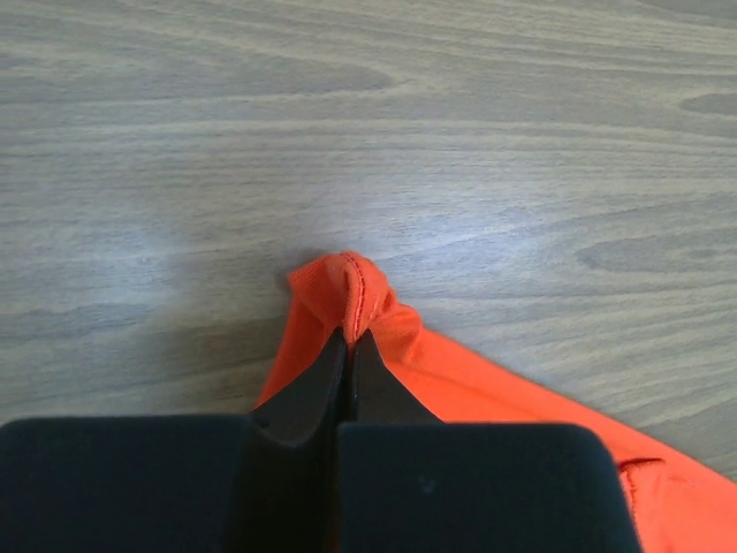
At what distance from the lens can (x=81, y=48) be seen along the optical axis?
131 mm

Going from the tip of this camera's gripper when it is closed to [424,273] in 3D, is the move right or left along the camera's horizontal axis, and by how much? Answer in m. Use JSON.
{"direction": "right", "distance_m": 0.026}

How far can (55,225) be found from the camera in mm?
132

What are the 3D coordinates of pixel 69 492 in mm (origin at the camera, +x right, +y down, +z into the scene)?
(-21, 14, 31)

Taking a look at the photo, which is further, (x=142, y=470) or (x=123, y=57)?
(x=123, y=57)

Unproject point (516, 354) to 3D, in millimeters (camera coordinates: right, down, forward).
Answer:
(62, 30, 192)

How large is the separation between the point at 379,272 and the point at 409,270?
1.6cm

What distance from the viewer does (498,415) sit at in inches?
7.42

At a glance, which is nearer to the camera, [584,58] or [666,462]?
[584,58]

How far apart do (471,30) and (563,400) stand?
0.16 meters

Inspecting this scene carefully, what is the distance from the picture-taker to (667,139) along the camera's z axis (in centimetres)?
21.0

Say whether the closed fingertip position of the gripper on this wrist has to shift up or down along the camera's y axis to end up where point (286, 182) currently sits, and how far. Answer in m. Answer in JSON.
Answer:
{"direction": "up", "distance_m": 0.050}

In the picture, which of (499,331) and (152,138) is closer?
(152,138)

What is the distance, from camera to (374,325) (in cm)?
15.8

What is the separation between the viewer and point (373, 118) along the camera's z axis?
0.531ft

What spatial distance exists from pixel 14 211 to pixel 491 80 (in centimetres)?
16.8

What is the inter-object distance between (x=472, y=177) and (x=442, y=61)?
4.5 centimetres

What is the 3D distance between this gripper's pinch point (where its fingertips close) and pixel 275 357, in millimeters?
31

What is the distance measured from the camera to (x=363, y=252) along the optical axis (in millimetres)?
165

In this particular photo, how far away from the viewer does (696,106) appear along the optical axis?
0.704 ft

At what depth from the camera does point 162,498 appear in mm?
30

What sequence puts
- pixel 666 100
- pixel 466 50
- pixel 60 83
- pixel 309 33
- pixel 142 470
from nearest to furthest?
1. pixel 142 470
2. pixel 60 83
3. pixel 309 33
4. pixel 466 50
5. pixel 666 100

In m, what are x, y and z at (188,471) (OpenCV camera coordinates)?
(-0.013, 0.013, 0.032)

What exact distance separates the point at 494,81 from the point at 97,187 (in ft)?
0.48

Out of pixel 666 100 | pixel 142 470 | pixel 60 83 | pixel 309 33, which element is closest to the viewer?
pixel 142 470

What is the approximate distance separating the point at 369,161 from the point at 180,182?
0.06 meters

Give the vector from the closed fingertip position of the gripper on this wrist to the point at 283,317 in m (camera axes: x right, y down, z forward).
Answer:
(-0.025, -0.004, 0.008)
